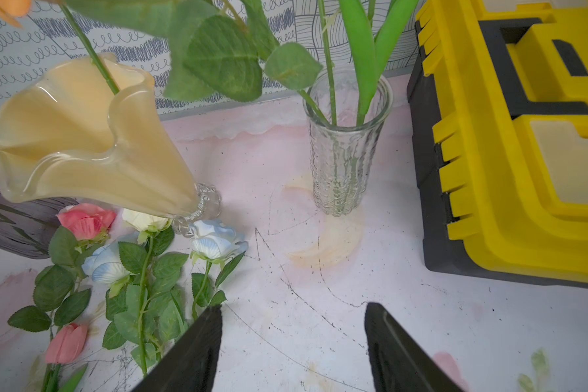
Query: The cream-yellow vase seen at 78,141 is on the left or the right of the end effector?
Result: left
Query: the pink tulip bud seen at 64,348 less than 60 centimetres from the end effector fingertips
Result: Yep
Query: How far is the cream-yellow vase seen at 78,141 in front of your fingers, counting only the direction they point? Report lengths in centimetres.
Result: 17.1
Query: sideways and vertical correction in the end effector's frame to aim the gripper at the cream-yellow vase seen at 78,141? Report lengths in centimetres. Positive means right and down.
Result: (-23.3, -2.5)
